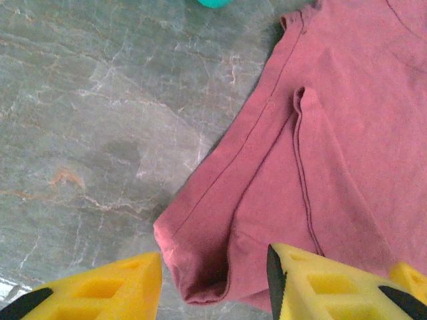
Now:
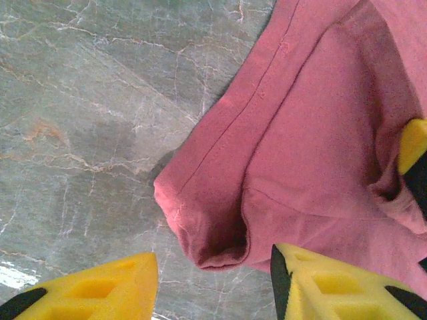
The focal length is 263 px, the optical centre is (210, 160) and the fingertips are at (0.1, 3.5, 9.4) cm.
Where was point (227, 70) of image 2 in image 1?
[220, 124]
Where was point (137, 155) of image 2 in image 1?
[140, 197]
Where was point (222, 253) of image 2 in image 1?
[206, 289]
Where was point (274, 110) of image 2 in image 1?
[260, 161]
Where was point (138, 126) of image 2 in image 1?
[142, 172]
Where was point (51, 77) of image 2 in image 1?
[74, 133]
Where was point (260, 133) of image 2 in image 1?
[247, 181]
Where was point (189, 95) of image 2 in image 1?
[186, 145]
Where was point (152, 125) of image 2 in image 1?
[154, 171]
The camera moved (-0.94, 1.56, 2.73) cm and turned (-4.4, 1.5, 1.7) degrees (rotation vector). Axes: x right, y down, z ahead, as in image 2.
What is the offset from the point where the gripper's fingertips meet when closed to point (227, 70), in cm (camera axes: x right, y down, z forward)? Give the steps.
Match in image 1: (220, 124)
Lens distortion: small
Without the rotation = (220, 124) rotated by (4.4, -1.5, -1.7) degrees = (212, 103)
Disparity in y = 103 - 70 = 33 px
Pixels from centre = 103 - 160 = -57 px
Depth = (focal length · move down - pixels from centre · move ahead) / disparity = (263 · 1.56 - (-57) · 2.73) / 33 = (410.28 - (-155.61)) / 33 = 565.89 / 33 = 17.1 cm
Right of the camera = (x - centre x) · depth / focal length = (227 - 210) · 17.1 / 263 = 1.1 cm
Down from the camera = (y - centre y) · depth / focal length = (70 - 160) · 17.1 / 263 = -5.9 cm
From the fingertips = (right, down, depth) - fingertips = (1.1, -5.9, 17.1) - (0.1, 3.5, 9.4) = (1.0, -9.4, 7.7) cm
Would closing now pinch that exact spot? no
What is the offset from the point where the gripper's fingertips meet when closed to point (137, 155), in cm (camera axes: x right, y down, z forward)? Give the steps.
Match in image 1: (140, 197)
Lens distortion: small
Without the rotation = (140, 197) rotated by (4.4, -1.5, -1.7) degrees = (134, 179)
Disparity in y = 179 - 155 = 24 px
Pixels from centre = 179 - 160 = 19 px
Depth = (focal length · move down - pixels from centre · move ahead) / disparity = (263 · 1.56 - 19 · 2.73) / 24 = (410.28 - 51.87) / 24 = 358.41 / 24 = 14.9 cm
Right of the camera = (x - centre x) · depth / focal length = (137 - 210) · 14.9 / 263 = -4.1 cm
Down from the camera = (y - centre y) · depth / focal length = (155 - 160) · 14.9 / 263 = -0.3 cm
From the fingertips = (right, down, depth) - fingertips = (-4.1, -0.3, 14.9) - (0.1, 3.5, 9.4) = (-4.2, -3.8, 5.5) cm
Would closing now pinch that exact spot? no
